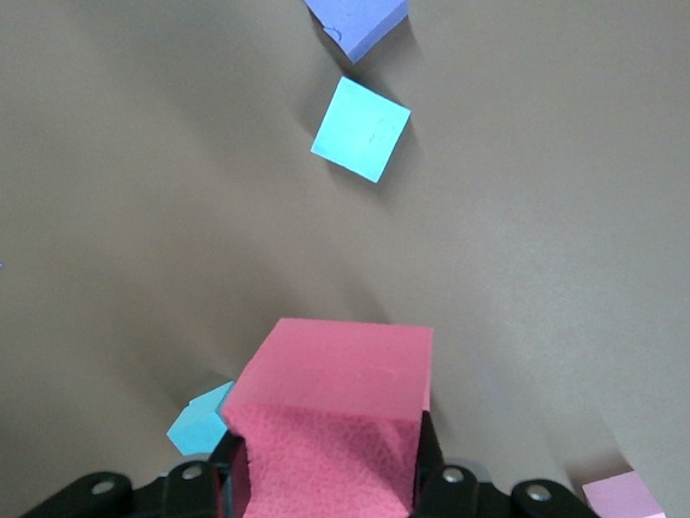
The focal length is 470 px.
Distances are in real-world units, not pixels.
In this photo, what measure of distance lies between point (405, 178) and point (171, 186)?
221mm

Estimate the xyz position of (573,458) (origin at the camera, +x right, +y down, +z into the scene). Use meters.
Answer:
(0.252, 0.220, 0.494)

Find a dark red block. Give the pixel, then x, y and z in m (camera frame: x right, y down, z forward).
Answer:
[330, 442], at (-0.004, 0.051, 0.127)

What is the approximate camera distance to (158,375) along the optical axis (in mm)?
514

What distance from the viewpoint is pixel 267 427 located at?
5.15 inches

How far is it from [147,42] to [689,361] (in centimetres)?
59.8

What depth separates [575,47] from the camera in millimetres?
384

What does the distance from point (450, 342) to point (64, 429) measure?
0.46m

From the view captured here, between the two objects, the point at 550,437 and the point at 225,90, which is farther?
the point at 550,437

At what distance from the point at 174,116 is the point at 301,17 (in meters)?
0.14

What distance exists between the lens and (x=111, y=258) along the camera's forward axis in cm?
47.9

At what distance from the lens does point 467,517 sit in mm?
94

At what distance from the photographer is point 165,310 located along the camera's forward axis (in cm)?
49.0

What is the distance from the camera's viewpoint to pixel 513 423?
489 millimetres

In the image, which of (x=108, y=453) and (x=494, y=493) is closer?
(x=494, y=493)

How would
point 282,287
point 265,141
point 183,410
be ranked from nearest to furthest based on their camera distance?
1. point 265,141
2. point 282,287
3. point 183,410

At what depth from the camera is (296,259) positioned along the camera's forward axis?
46.0 centimetres

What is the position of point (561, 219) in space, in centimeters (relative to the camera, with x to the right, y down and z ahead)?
(20.1, -3.6, 42.4)
